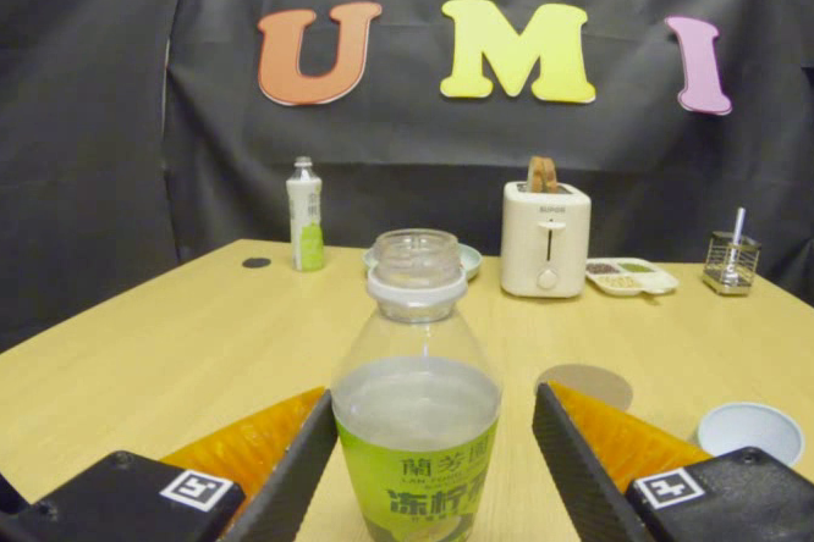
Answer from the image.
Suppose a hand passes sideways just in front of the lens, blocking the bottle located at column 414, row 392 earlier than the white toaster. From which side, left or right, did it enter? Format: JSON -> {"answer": "left"}
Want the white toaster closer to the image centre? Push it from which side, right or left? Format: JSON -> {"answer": "right"}
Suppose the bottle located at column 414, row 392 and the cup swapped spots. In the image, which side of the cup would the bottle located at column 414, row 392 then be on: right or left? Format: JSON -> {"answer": "right"}
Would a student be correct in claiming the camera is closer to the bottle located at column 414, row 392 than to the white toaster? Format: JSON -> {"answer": "yes"}
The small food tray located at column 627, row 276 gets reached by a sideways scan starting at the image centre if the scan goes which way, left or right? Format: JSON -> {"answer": "right"}
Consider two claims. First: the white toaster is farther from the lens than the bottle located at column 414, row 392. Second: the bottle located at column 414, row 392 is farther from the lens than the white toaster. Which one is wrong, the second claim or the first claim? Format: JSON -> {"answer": "the second claim"}
